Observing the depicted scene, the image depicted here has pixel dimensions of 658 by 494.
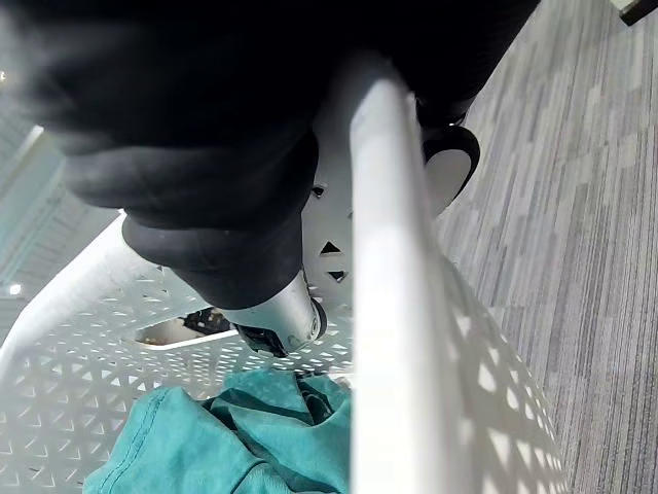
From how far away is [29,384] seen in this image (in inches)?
6.83

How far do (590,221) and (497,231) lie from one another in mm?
293

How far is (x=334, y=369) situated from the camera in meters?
0.170

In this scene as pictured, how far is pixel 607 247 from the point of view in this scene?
0.711m

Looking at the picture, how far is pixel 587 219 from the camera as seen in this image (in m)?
0.780

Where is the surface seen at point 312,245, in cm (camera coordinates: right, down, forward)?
(-0.2, -0.4, 9.1)

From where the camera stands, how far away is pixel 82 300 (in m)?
0.135

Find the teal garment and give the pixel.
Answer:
[227,432]

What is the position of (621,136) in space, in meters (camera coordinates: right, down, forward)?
(0.772, -0.317, 0.786)

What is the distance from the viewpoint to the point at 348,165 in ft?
0.224

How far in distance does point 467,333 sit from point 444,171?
0.147 feet

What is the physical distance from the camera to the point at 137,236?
0.206 feet

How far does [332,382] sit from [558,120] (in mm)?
1236

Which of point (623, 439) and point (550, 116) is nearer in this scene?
point (623, 439)

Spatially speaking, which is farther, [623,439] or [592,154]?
[592,154]

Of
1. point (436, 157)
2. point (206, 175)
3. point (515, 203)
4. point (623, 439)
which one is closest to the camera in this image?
point (206, 175)

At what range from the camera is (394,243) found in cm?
4.6

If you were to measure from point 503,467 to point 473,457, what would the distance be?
0.63 inches
